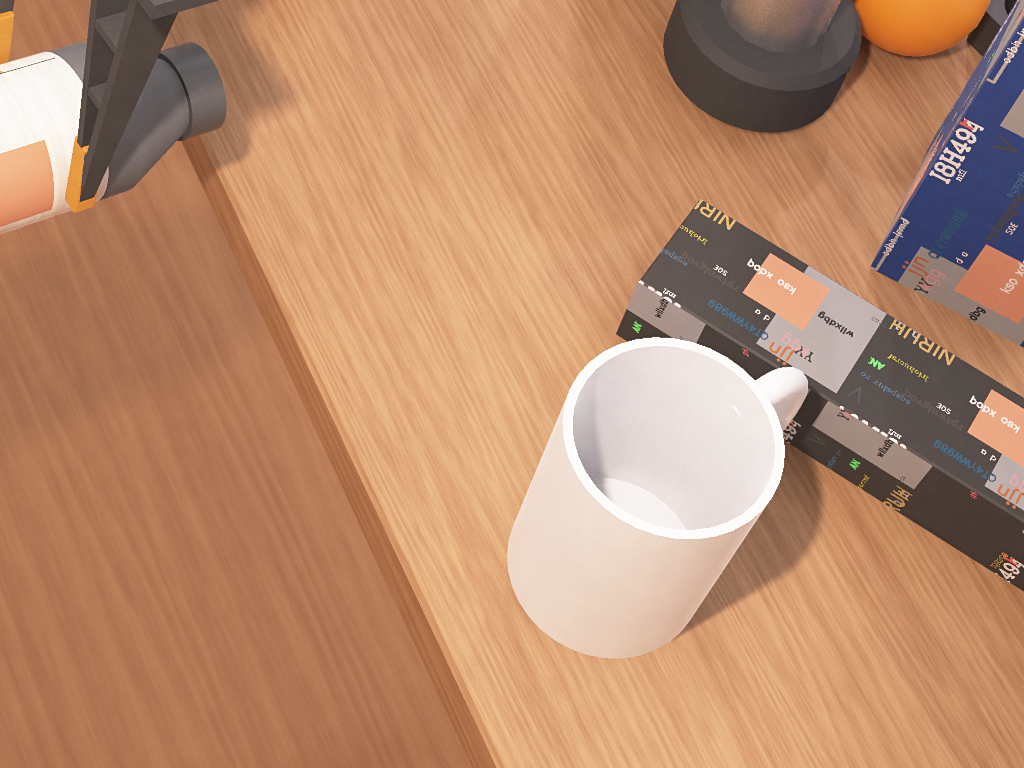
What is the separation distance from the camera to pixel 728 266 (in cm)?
68.5

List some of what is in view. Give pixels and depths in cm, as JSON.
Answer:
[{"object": "mug", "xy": [663, 470], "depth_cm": 65.6}]

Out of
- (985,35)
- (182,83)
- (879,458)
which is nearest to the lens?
(182,83)

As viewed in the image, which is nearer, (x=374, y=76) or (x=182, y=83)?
(x=182, y=83)

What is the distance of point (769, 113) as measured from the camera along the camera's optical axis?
0.754 metres

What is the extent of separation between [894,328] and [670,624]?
14.5 centimetres

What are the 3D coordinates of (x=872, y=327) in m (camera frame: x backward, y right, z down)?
(-0.683, 0.131, -0.021)

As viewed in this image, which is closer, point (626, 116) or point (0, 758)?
point (626, 116)

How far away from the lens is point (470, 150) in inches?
29.07

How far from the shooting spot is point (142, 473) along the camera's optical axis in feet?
4.768

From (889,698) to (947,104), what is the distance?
27.4 cm

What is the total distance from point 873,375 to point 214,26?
29.3 cm

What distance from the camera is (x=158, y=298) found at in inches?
60.37

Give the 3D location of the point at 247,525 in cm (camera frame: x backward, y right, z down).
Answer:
(-144.7, -20.3, 10.9)

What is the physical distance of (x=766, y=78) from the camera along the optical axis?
2.427 feet

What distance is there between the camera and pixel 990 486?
2.159 ft

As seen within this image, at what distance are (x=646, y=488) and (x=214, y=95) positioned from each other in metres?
0.204

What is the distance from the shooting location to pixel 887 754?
0.642m
